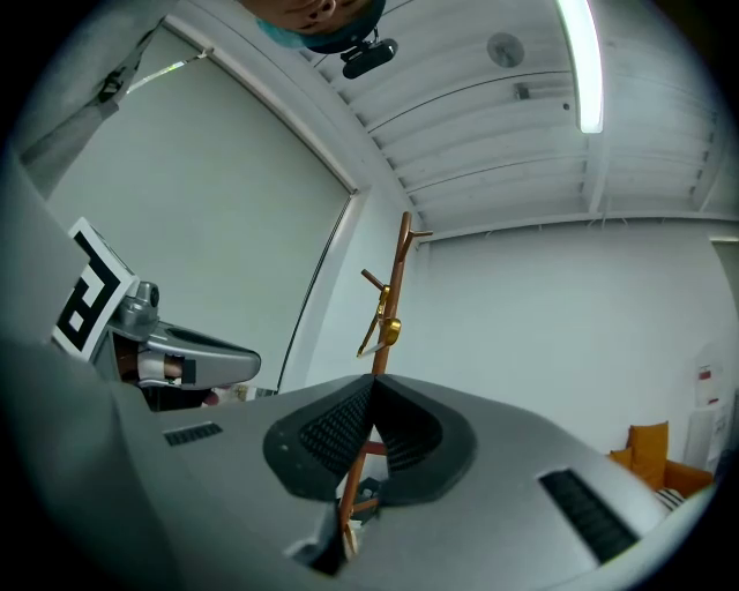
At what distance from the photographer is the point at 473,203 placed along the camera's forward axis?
1.613 m

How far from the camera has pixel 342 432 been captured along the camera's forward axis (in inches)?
2.70

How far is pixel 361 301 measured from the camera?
1214 millimetres

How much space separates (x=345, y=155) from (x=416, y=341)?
71.25 inches

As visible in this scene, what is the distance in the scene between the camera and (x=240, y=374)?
4.59 inches

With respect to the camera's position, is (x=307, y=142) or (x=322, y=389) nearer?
(x=322, y=389)

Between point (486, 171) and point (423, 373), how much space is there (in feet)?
6.463

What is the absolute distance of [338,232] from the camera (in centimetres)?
130.4

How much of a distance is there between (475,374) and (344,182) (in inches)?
78.64

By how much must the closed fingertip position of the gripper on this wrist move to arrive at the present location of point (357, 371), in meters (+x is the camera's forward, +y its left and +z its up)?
(1.015, 0.109, -0.500)

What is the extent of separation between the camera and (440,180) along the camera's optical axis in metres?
1.504

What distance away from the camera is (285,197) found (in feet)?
3.252

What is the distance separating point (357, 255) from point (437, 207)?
124.3cm

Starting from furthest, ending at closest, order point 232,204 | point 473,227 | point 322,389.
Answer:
point 473,227 → point 232,204 → point 322,389

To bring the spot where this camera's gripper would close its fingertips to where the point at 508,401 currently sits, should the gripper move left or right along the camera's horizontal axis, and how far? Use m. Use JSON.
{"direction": "right", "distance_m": 1.033}

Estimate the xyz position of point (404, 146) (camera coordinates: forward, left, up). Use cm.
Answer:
(127.9, -26.9, 128.1)

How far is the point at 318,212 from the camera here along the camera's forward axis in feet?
3.969

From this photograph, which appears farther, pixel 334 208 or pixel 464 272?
pixel 464 272

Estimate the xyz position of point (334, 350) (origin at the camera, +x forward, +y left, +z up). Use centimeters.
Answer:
(97.6, 23.5, -35.3)

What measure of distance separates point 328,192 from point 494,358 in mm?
1929

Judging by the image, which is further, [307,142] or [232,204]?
[307,142]

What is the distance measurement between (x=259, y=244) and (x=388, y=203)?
124.7 centimetres

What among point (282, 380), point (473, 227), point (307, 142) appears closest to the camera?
point (282, 380)

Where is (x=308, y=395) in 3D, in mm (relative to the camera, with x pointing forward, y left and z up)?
(72, 31, -49)

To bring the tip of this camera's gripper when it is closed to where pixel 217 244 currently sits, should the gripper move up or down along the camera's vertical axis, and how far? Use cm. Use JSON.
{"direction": "up", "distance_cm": 28.2}

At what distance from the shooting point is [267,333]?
878mm

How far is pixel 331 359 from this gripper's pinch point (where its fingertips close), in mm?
948
